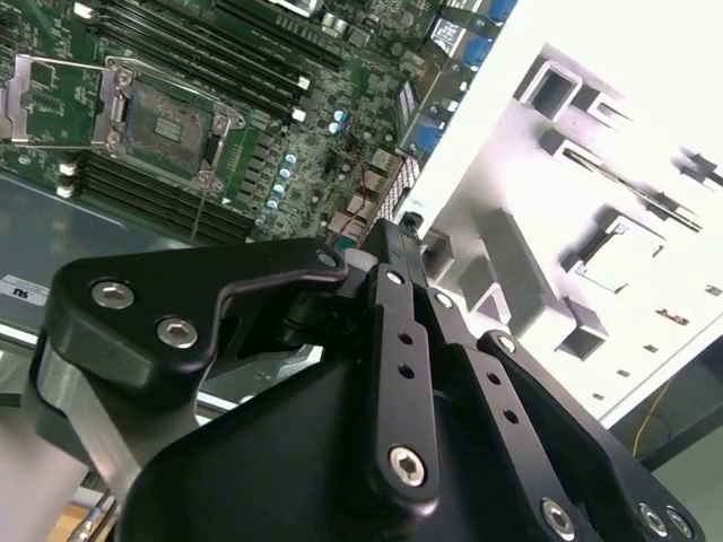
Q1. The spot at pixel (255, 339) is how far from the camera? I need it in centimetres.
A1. 10.8

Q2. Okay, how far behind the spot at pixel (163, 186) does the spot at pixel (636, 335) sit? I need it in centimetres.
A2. 8.9

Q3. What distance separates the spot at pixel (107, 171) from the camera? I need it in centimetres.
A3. 35.0

